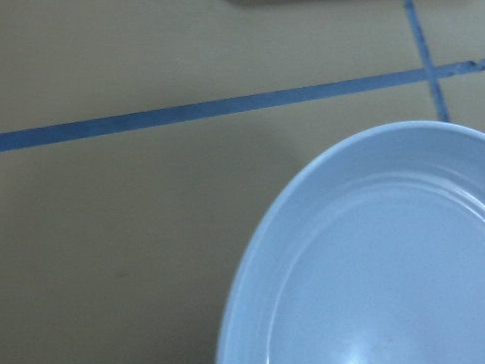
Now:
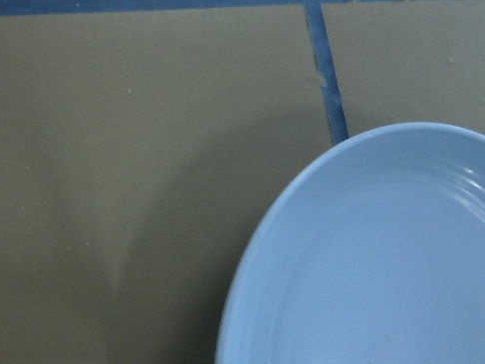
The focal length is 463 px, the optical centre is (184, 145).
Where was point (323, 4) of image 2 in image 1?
[439, 79]
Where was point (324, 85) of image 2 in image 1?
hidden
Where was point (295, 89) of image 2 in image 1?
hidden
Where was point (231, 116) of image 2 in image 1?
hidden
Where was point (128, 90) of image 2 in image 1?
hidden
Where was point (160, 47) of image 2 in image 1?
[355, 117]
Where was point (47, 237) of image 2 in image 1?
hidden
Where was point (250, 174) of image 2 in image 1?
hidden
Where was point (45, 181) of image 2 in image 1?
hidden
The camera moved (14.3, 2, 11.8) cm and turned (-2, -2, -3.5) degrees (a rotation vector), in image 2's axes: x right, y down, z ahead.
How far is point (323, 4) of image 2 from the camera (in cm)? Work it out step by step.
Same point in image 1: (439, 79)
Lens distortion: small
Without the rotation = (439, 79) rotated by (2, 2, 3.5) degrees = (466, 78)
Parallax in x = 466 - 323 = 143 px
Pixels from centre = 466 - 184 = 282 px
Depth = (focal length × move right - pixels from centre × move ahead) / parallax = (463 × 14.3 - 282 × 11.8) / 143 = (6620.9 - 3327.6) / 143 = 3293.3 / 143 = 23.0 cm
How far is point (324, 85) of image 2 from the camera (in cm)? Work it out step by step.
Same point in image 1: hidden, so can't triangulate
Estimated depth ≈ 22.5 cm
